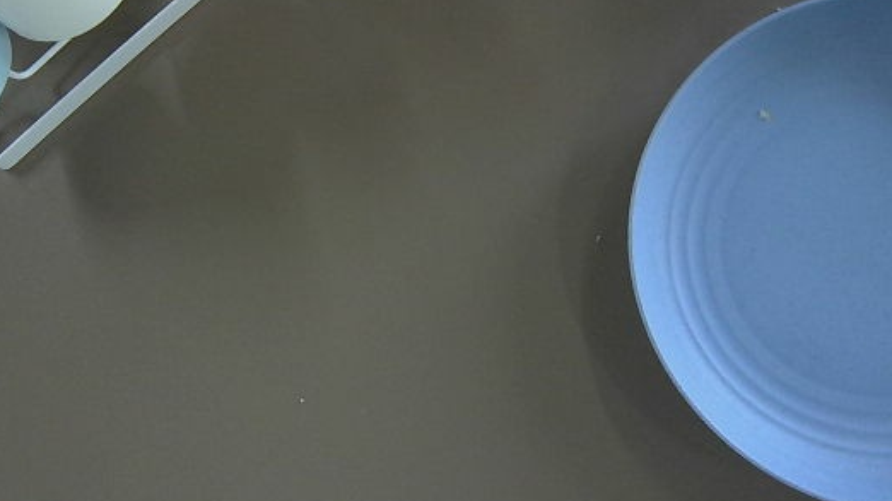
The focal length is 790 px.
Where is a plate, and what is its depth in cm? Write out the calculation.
Pixel: (802, 206)
Edge pixels: (802, 4), (802, 489)
Span in the image = 489 − 4 = 485 px
True span ≈ 20.9 cm
Depth = focal length × true span / span in the image = 790 × 20.9 / 485 = 34.0 cm
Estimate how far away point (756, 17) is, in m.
0.38
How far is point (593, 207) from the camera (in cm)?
38.1
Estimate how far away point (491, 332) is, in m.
0.38
